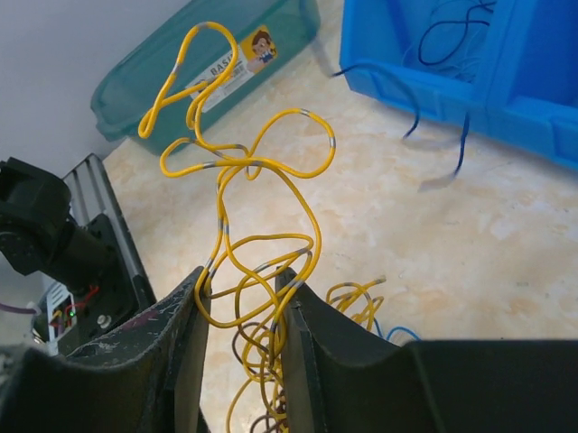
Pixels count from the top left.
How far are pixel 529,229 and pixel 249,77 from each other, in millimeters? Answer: About 371 mm, straight-line.
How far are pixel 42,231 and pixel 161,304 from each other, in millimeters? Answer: About 311 mm, straight-line.
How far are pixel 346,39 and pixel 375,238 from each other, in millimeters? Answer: About 182 mm, straight-line.
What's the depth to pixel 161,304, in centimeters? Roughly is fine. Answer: Roughly 10 cm from the viewpoint.
